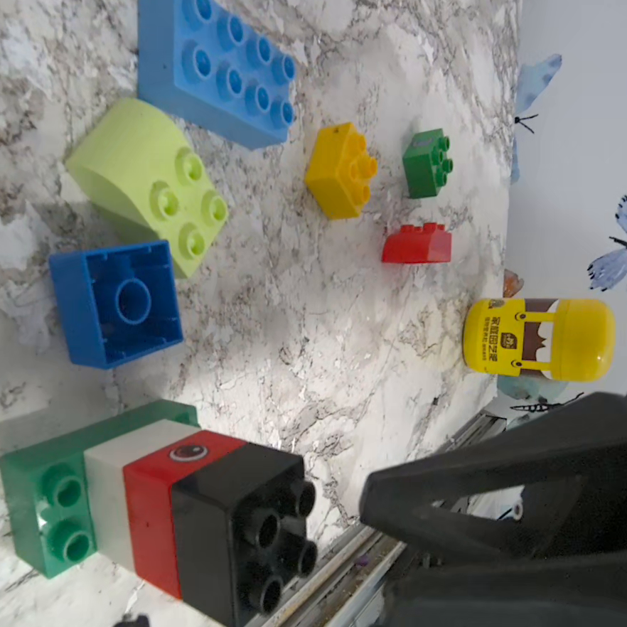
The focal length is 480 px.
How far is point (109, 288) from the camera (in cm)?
14.5
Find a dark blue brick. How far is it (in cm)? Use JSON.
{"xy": [115, 301], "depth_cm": 14.5}
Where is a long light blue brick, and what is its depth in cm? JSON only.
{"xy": [215, 62], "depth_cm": 16.5}
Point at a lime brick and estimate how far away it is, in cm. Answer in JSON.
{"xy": [148, 179], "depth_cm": 15.4}
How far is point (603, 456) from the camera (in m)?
0.117
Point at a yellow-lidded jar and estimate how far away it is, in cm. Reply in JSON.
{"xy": [537, 337], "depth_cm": 45.0}
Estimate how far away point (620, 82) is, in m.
0.564
